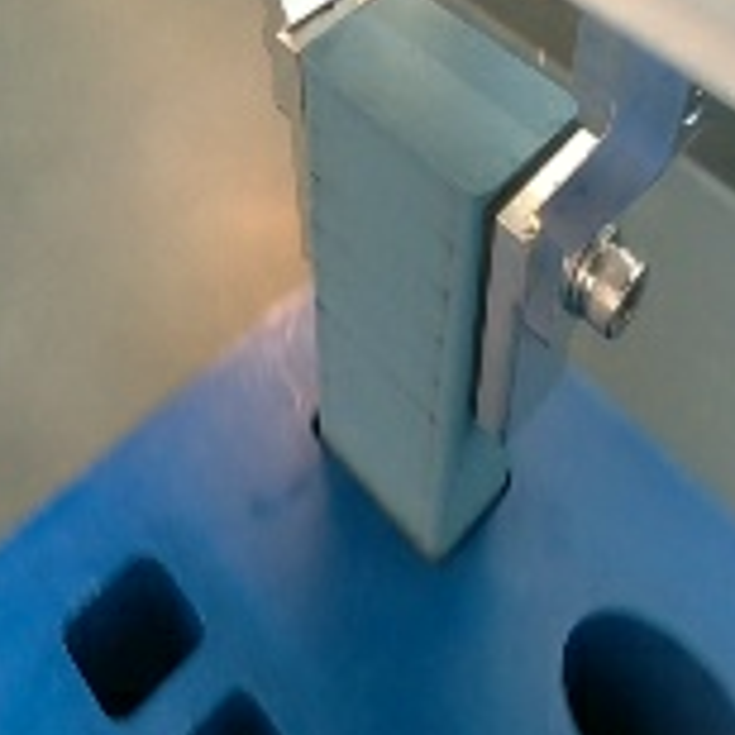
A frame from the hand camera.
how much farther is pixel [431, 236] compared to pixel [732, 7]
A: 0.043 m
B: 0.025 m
A
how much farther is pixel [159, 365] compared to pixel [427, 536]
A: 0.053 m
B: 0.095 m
B
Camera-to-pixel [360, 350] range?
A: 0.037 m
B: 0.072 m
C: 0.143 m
C
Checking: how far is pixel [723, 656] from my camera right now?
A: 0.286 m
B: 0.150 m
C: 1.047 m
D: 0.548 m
B
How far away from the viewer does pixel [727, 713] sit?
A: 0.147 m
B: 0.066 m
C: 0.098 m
A
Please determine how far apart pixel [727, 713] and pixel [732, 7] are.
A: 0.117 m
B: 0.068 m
A
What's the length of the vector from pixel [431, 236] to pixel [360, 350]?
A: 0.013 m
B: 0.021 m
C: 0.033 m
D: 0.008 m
C
